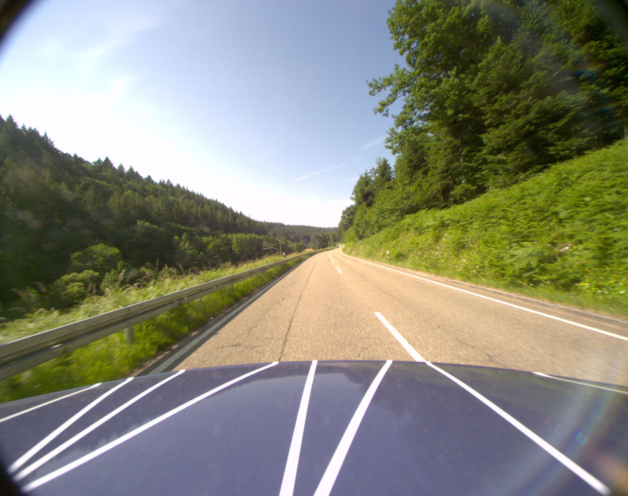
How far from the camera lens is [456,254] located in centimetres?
1072

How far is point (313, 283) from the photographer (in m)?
10.3

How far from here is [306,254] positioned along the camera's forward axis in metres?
37.6

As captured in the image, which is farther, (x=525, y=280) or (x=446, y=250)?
(x=446, y=250)

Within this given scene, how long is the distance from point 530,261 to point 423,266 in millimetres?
5249

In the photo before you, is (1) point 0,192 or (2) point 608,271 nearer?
(2) point 608,271

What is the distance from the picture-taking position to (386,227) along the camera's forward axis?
26133mm

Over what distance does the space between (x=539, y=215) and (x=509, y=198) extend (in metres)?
2.02

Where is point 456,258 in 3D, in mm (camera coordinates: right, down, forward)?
(6728, 358, 10524)

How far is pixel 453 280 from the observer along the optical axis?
349 inches

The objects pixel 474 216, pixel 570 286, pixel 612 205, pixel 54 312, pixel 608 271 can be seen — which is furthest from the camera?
pixel 54 312

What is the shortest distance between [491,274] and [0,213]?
438ft

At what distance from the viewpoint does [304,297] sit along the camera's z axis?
25.0 ft

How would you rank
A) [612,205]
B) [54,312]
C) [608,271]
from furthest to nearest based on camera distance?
[54,312] → [612,205] → [608,271]

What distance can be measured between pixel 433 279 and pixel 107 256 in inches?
4167

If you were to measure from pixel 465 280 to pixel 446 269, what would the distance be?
6.86 feet

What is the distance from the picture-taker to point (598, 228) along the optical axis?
18.5 feet

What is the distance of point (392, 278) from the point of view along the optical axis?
10.8 meters

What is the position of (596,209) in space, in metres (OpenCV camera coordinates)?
(7.47, -1.10, 5.86)

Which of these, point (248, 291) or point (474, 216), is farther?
point (474, 216)

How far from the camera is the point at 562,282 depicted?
5665 millimetres

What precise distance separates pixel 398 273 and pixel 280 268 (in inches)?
301

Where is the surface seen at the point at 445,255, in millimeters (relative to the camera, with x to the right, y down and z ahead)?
(6375, 259, 10751)
